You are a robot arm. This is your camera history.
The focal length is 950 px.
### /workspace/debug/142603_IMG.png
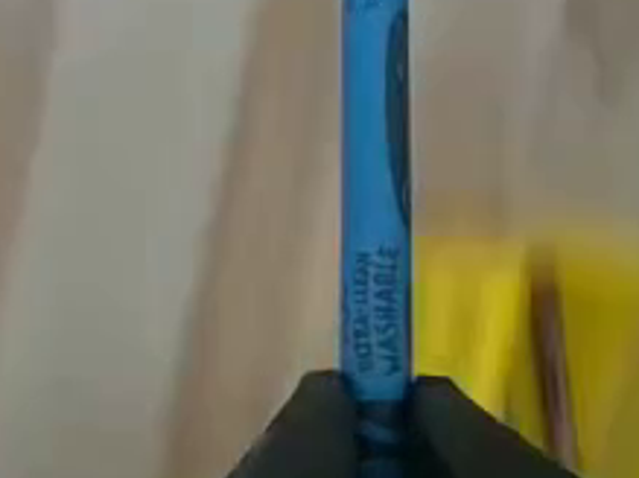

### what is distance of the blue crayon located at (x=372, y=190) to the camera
approximately 98 millimetres

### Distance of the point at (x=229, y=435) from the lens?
approximately 242 millimetres

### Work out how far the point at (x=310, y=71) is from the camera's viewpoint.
approximately 228 millimetres

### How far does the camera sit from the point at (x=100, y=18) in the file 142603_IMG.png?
approximately 200 millimetres

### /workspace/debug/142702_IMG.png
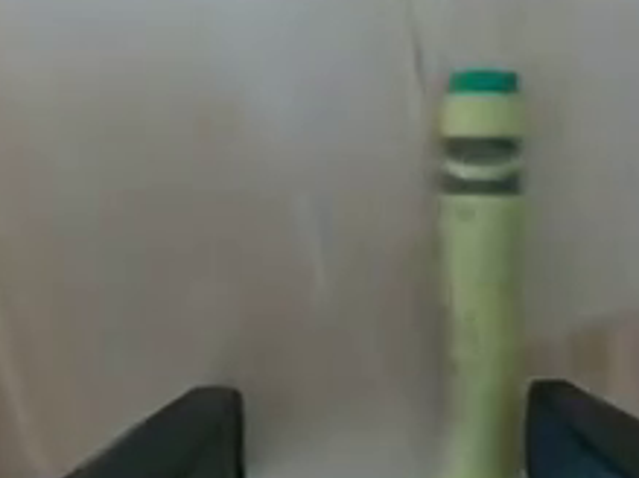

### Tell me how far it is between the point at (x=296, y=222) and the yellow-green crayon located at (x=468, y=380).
approximately 26 millimetres

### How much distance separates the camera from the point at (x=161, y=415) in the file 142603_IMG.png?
approximately 231 millimetres

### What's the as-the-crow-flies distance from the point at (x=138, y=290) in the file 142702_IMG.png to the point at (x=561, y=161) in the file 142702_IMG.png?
approximately 48 millimetres

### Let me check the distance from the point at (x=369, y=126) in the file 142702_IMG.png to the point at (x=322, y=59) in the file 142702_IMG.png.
approximately 9 millimetres

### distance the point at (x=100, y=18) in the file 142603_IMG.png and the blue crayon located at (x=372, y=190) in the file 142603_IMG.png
approximately 122 millimetres

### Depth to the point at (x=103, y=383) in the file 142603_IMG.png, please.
approximately 221 millimetres

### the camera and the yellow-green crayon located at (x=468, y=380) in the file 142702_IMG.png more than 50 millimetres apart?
yes

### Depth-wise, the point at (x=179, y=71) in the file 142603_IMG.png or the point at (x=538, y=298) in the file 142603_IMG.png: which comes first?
the point at (x=179, y=71) in the file 142603_IMG.png

